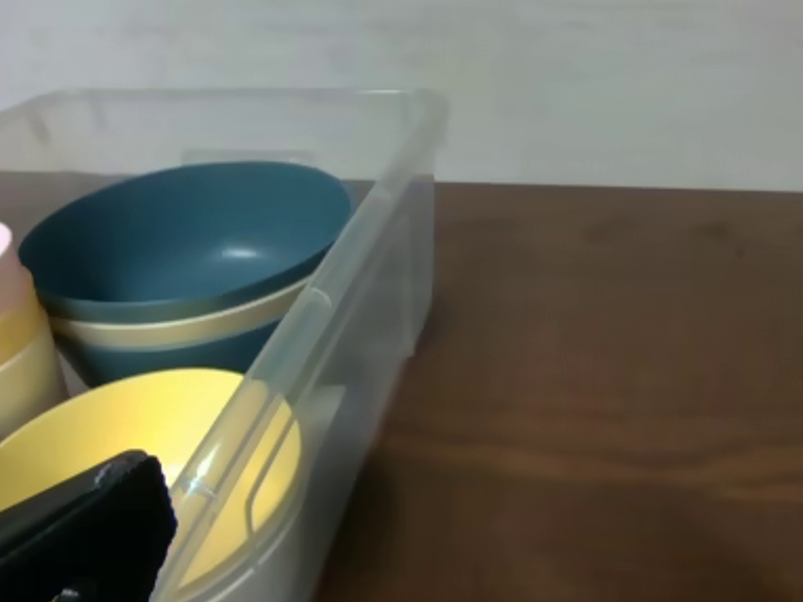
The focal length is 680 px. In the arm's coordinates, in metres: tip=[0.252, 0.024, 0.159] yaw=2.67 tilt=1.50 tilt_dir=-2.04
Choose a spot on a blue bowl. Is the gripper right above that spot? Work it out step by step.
Blue bowl: at (181, 242)
Spot straight below the gripper: below the picture
Error right in the picture ≈ -0.185 m
Error up in the picture ≈ 0.286 m
Picture right, in the arm's axes = (cos(yaw), sin(yaw)) = (cos(2.67), sin(2.67)) = (-0.891, 0.454)
Picture up, in the arm's axes = (-sin(yaw), cos(yaw)) = (-0.454, -0.891)
Move = error right × picture right + error up × picture up = -0.185 × (-0.891, 0.454) + 0.286 × (-0.454, -0.891) = (0.035, -0.339) m
Target = tip + move = (0.252, 0.024) + (0.035, -0.339) = (0.287, -0.315) m
Length of the move = √(0.035² + (-0.339)²) = 0.341 m
Lined up (within 0.02 m)? 0.341 ≥ 0.02, so no
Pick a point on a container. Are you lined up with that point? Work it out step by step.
Container: at (74, 141)
Spot straight below the gripper: below the picture
Error right in the picture ≈ -0.268 m
Error up in the picture ≈ 0.351 m
Picture right, in the arm's axes = (cos(yaw), sin(yaw)) = (cos(2.67), sin(2.67)) = (-0.891, 0.454)
Picture up, in the arm's axes = (-sin(yaw), cos(yaw)) = (-0.454, -0.891)
Move = error right × picture right + error up × picture up = -0.268 × (-0.891, 0.454) + 0.351 × (-0.454, -0.891) = (0.079, -0.434) m
Target = tip + move = (0.252, 0.024) + (0.079, -0.434) = (0.331, -0.410) m
Length of the move = √(0.079² + (-0.434)²) = 0.441 m
Lined up (within 0.02 m)? 0.441 ≥ 0.02, so no
